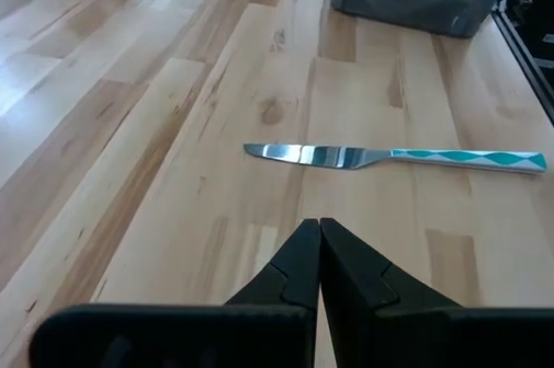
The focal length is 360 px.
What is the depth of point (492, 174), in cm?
27.0
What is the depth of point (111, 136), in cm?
25.9
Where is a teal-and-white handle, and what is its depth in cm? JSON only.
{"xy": [398, 157], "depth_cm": 26.9}
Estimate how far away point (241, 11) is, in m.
0.41
